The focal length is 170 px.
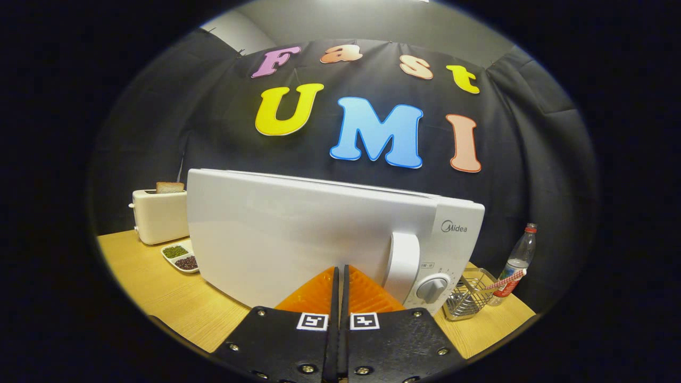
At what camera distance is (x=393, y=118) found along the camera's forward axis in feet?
1.888

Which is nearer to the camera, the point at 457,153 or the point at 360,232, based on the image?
the point at 360,232

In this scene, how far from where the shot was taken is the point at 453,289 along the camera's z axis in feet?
0.473

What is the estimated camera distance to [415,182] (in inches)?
22.28

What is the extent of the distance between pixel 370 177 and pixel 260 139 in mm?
472

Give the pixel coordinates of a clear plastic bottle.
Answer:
(518,263)

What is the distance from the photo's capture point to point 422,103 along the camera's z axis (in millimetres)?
571

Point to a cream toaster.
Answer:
[158, 215]

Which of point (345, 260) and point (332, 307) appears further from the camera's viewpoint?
point (345, 260)

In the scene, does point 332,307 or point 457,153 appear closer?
point 332,307

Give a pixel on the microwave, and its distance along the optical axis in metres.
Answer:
(330, 234), 0.141 metres

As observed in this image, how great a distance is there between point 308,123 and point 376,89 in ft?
1.096

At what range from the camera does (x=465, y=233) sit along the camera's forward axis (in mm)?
134

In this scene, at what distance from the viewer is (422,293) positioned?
0.467 feet

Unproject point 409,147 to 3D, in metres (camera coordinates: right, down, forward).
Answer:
(0.228, -0.210, 0.568)

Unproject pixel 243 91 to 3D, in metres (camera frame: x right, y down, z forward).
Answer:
(-0.542, -0.650, 0.636)

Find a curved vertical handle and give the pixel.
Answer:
(403, 258)

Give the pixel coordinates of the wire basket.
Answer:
[471, 300]

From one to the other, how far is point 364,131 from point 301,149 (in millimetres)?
241

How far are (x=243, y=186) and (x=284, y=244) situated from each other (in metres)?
0.075

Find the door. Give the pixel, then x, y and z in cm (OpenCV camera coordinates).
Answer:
[276,234], at (-6.3, 3.8, 14.8)

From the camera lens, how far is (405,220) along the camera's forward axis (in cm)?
13.2

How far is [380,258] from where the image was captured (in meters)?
0.138
